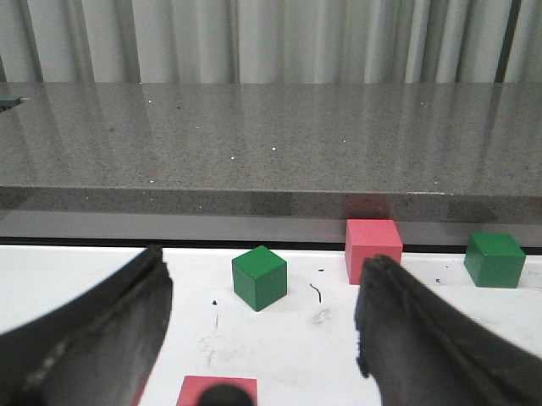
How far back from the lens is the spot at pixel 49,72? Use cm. 116.6cm
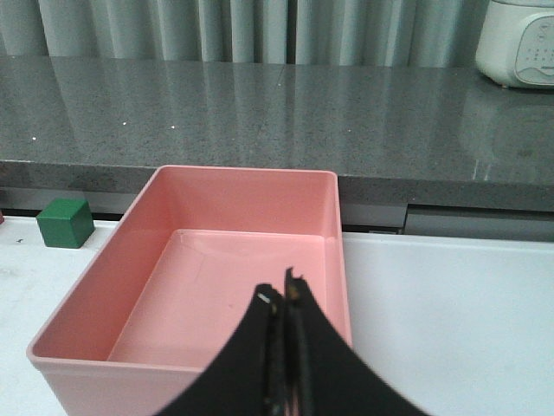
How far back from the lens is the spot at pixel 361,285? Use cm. 52.6cm
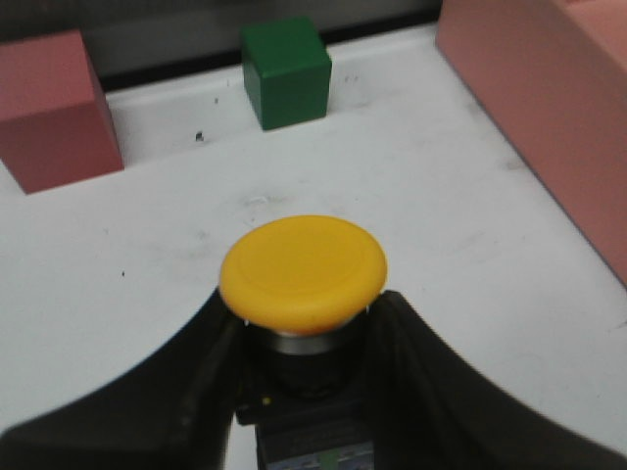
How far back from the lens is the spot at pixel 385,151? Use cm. 33.8cm
